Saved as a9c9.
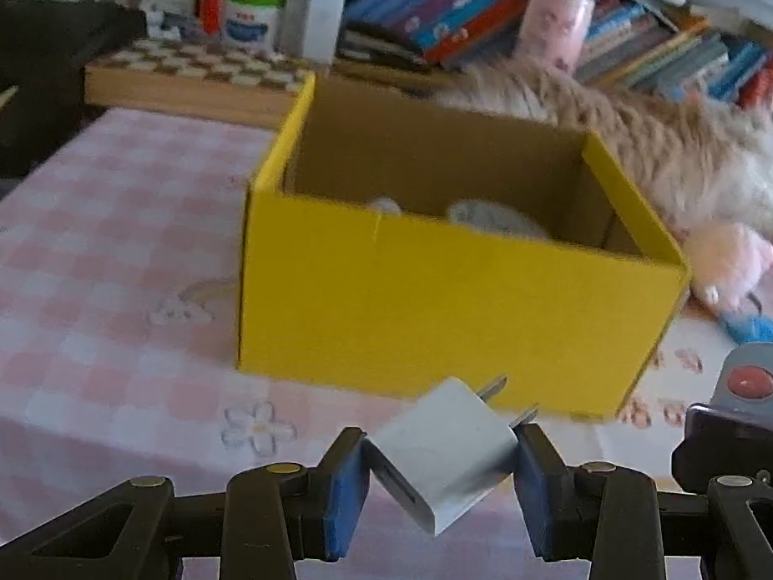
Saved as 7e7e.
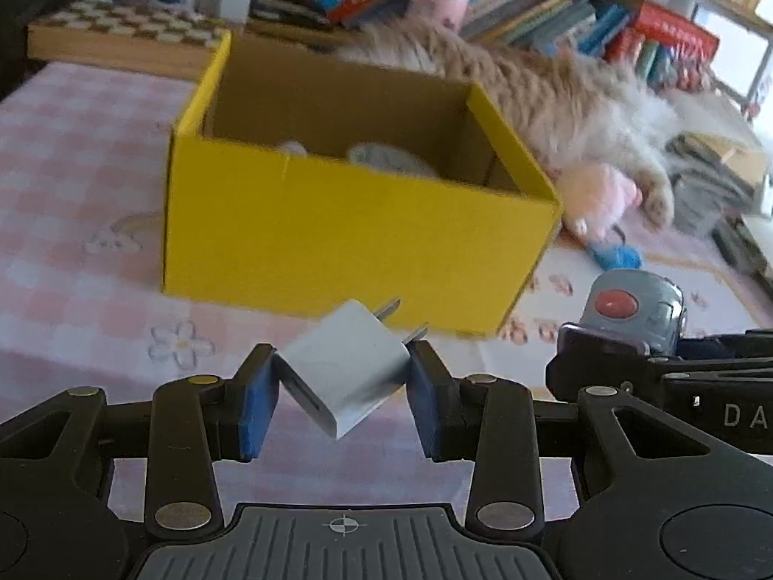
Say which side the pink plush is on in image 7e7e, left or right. right
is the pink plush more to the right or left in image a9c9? right
